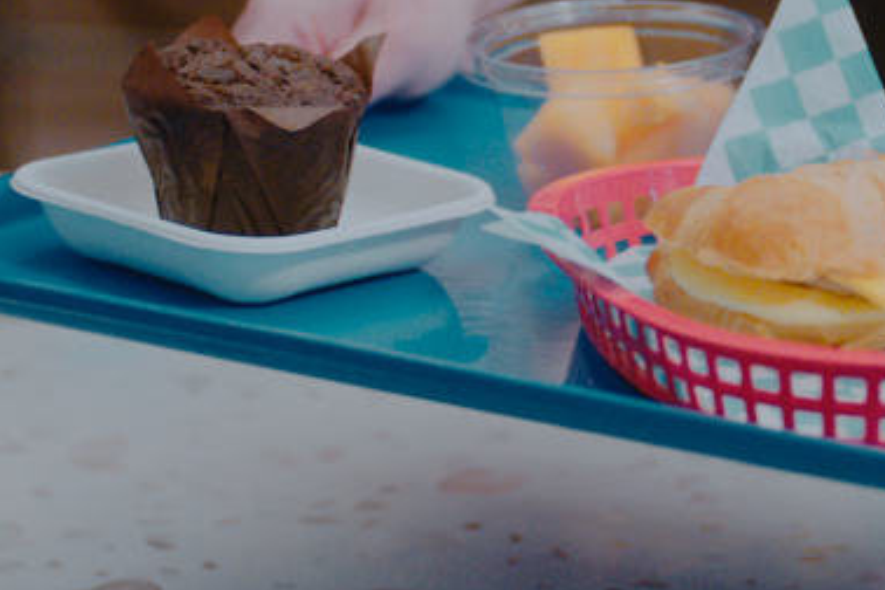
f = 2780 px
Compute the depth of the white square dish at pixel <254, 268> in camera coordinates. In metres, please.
around 0.888 m
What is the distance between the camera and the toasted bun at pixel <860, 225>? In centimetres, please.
around 83.2 cm
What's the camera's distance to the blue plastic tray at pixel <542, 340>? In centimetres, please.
around 88.4 cm
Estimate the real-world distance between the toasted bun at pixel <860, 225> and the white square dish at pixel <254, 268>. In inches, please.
around 7.8 in
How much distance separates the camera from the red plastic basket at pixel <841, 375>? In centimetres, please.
around 77.9 cm
